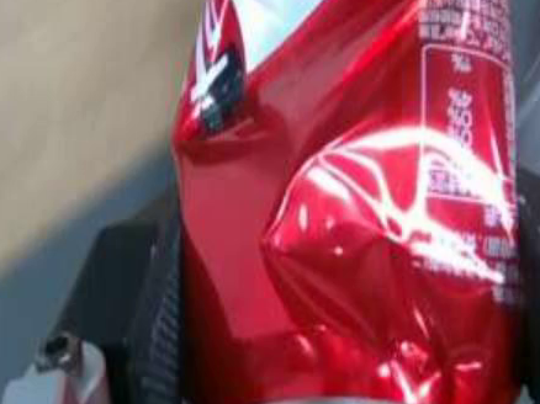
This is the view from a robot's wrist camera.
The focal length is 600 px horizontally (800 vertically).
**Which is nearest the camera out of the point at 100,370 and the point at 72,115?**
The point at 100,370

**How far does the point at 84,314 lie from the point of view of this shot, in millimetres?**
93 mm

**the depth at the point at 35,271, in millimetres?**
217 mm

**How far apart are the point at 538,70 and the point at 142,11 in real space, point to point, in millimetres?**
148 mm

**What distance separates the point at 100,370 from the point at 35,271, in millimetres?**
145 mm

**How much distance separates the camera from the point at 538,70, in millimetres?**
185 mm

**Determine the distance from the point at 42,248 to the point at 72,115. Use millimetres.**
41 mm

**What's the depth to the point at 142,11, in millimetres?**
238 mm

